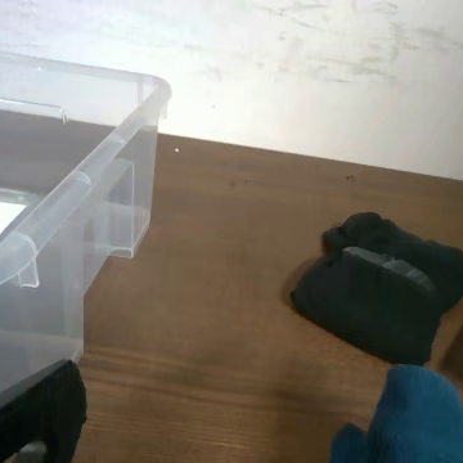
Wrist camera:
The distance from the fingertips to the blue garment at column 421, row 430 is 91 millimeters.
